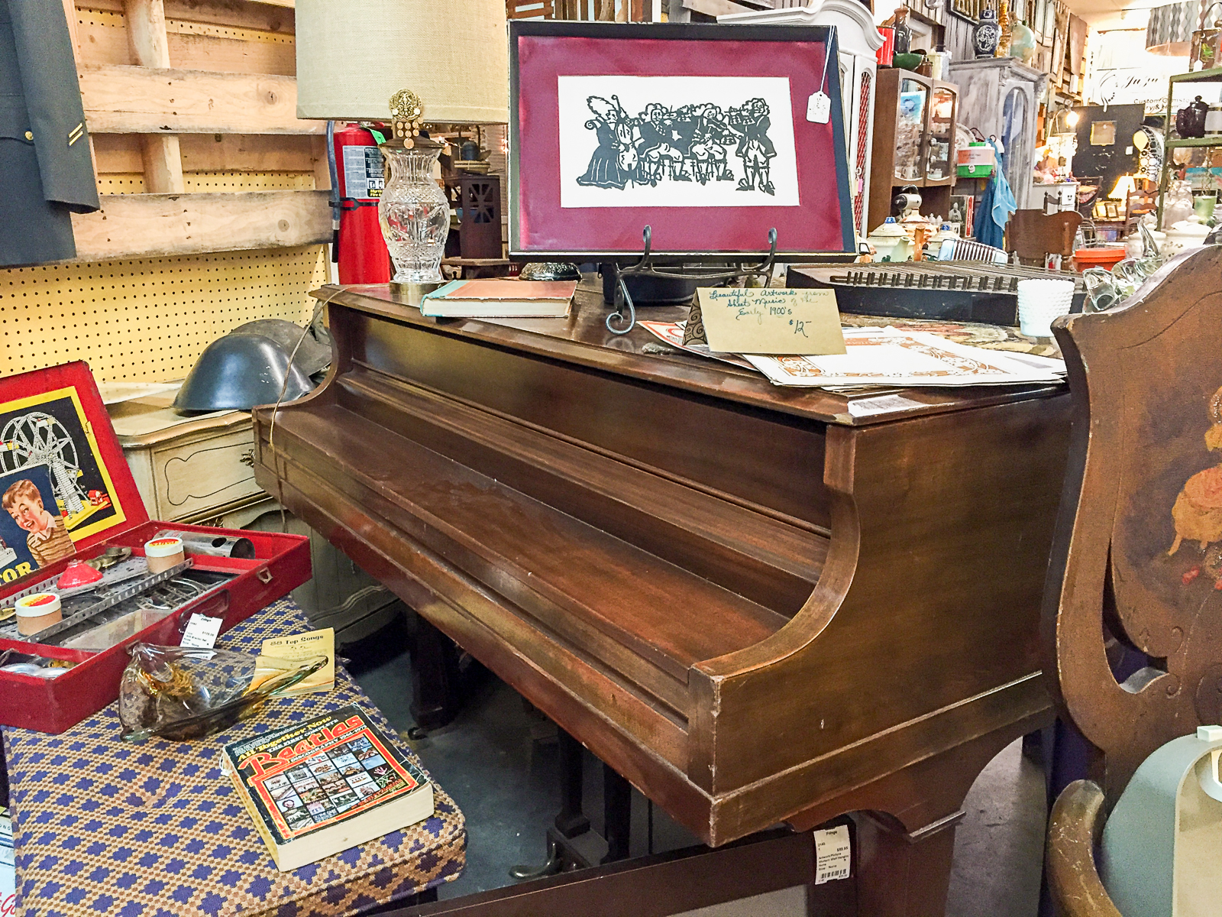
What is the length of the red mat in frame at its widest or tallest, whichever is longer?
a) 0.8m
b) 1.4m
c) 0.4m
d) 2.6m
c) 0.4m

